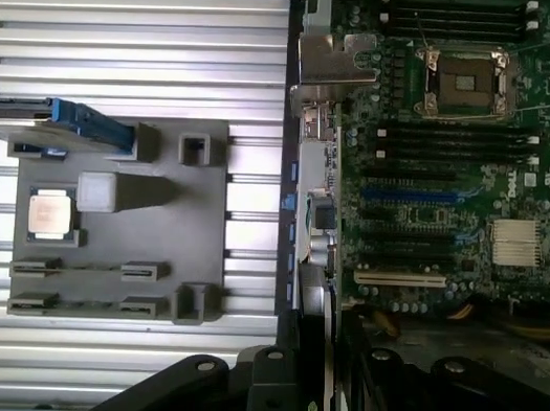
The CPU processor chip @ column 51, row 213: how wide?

Around 0.047 m across.

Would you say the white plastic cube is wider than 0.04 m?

No.

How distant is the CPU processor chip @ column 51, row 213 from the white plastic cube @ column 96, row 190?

Straight line: 0.166 m.

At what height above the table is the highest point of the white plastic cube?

Its top is 0.147 m up.

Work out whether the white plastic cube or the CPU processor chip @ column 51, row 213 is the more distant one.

The CPU processor chip is further.

